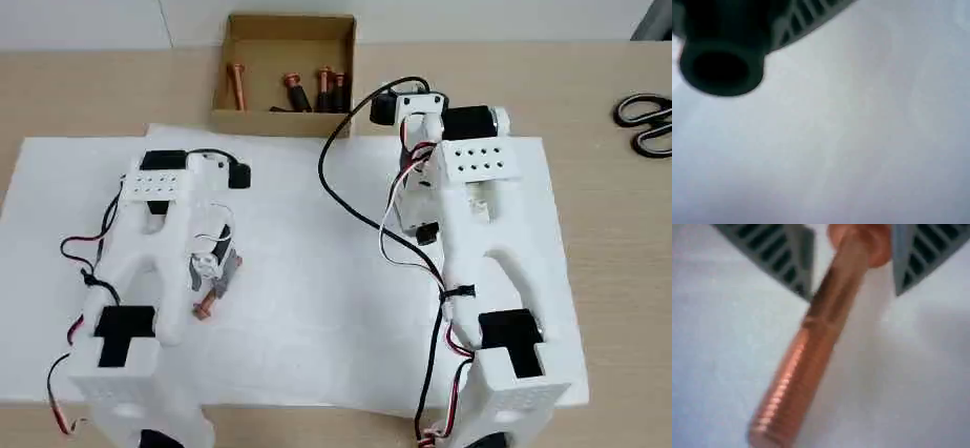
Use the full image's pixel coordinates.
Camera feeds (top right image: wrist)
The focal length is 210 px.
Q1. From the camera's point of view, is pixel 947,20 or pixel 959,102 farther away?
A1. Pixel 959,102.

Q2. Distance of pixel 941,24 from the lens in millimetres? A rough figure will do. Write numbers in words.
A2. One hundred seventy-one millimetres.

Q3. Would you say pixel 938,18 sits under 300 millimetres away from the camera?
A3. Yes.

Q4. From where this photo was taken, how far away is pixel 954,66 in millimetres? A rough figure will do. Write numbers in words.
A4. One hundred eighty-four millimetres.

Q5. Tell me the distance from the viewpoint to pixel 957,70. In millimetres, please. A rough figure will do. Write numbers in words.
A5. One hundred eighty-five millimetres.

